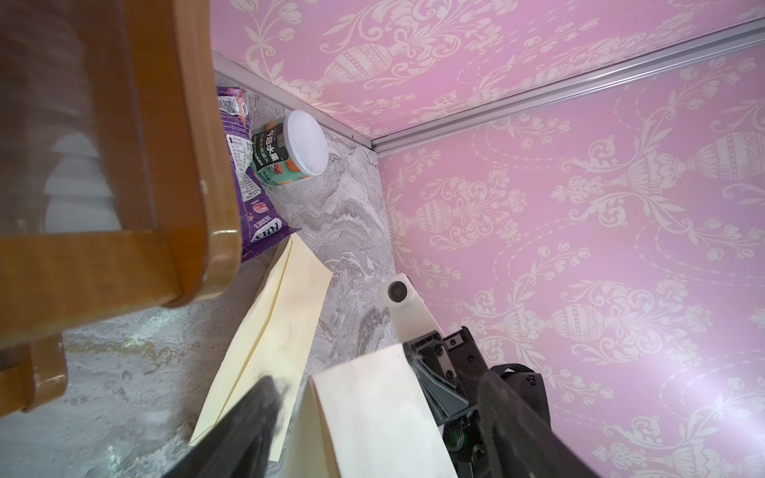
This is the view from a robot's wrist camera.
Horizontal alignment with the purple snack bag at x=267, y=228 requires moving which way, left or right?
left
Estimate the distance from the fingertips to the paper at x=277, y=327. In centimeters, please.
approximately 24.8 centimeters
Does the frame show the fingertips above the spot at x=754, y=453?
yes
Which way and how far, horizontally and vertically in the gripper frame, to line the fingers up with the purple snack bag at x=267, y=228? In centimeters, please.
11.4 centimeters left, 3.0 centimeters down
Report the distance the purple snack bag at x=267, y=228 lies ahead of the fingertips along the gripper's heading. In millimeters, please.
approximately 185 millimeters
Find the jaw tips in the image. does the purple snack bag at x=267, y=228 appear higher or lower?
higher
